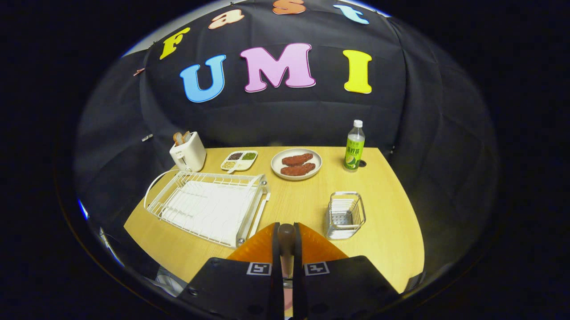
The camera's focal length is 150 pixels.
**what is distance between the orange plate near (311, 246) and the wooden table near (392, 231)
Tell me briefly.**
Close to 35.7 centimeters.

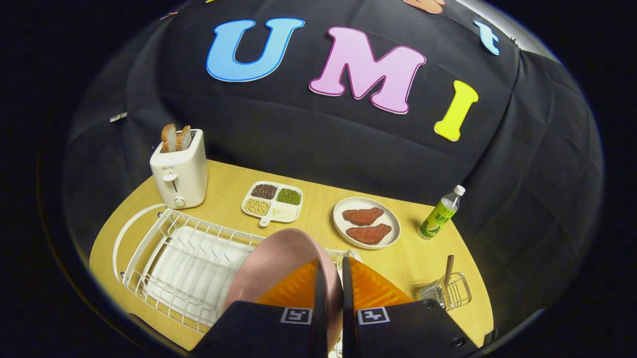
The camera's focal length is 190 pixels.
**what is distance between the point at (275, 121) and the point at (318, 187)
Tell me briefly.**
Close to 28.5 centimeters.

